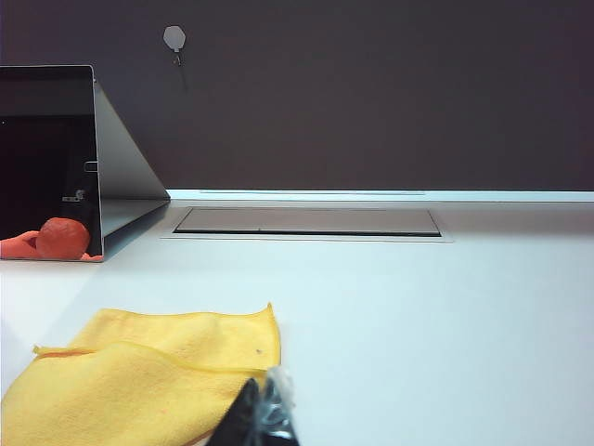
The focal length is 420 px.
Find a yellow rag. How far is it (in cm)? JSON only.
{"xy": [140, 376], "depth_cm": 30.5}
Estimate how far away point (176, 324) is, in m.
0.385
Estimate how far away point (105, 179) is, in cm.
51.7
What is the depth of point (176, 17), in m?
0.595
